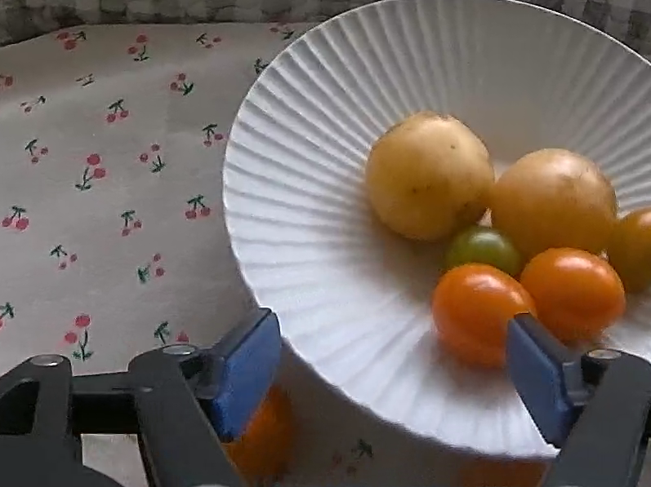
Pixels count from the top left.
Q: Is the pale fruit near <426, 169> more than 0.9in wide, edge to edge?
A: Yep.
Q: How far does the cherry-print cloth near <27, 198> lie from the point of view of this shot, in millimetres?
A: Approx. 239mm.
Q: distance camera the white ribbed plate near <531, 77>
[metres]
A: Approx. 0.283m.
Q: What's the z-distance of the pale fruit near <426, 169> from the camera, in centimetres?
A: Approx. 22.0cm.
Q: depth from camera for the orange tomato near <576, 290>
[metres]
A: Approx. 0.196m.
